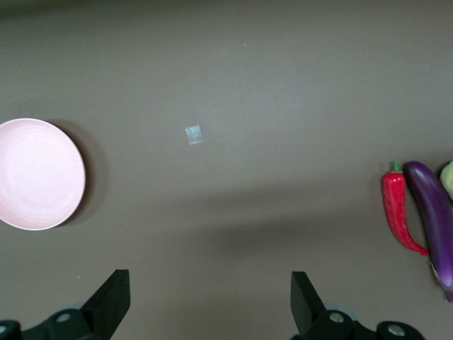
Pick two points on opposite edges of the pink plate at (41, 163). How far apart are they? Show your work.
True size ≈ 19.4 cm
Opposite edges: (42, 121), (42, 229)
Size in the image = 229 - 121 = 108 px
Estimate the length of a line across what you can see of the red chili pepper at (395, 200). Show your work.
True size ≈ 14.2 cm
Opposite edges: (387, 173), (412, 250)
Size in the image = √((412 - 387)² + (250 - 173)²) = 81 px
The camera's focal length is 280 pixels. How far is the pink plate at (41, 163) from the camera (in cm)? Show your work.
Distance from the camera = focal length · true size / size in the image = 280 · 19.4 / 108 = 50.3 cm
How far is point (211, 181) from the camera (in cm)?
48.5
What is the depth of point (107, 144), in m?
0.491
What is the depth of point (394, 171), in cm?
44.8
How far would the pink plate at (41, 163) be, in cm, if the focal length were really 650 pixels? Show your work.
Distance from the camera = focal length · true size / size in the image = 650 · 19.4 / 108 = 116.8 cm
